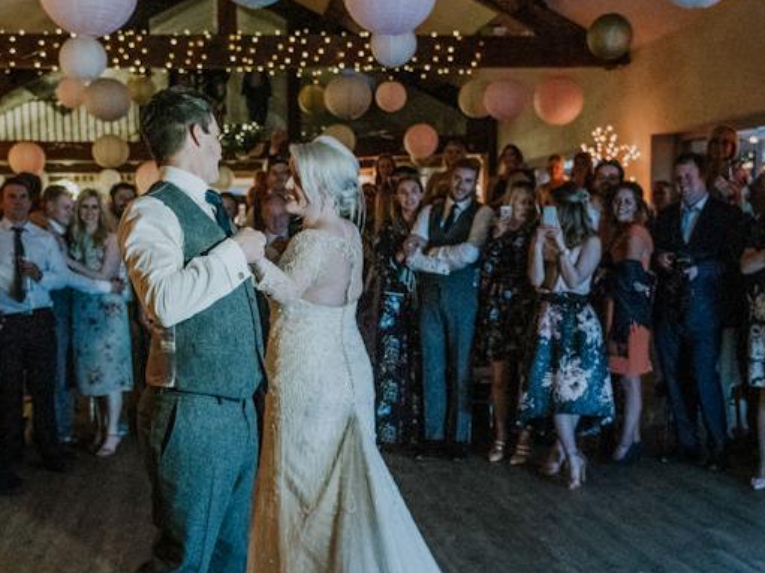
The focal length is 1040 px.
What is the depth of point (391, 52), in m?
8.438
